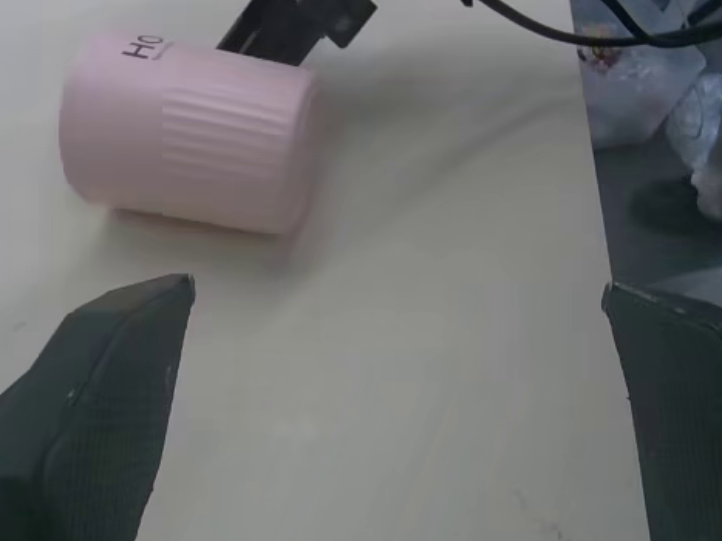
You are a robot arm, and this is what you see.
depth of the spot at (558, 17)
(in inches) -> Maybe 15.2 in.
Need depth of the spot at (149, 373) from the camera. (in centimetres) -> Roughly 8.0 cm from the viewpoint.
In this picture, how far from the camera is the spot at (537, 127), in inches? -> It's 13.2 in away.
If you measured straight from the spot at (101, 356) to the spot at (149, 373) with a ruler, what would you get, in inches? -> About 0.5 in, straight-line.
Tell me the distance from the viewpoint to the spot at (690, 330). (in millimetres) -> Depth: 77 mm.
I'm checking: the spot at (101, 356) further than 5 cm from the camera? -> Yes.
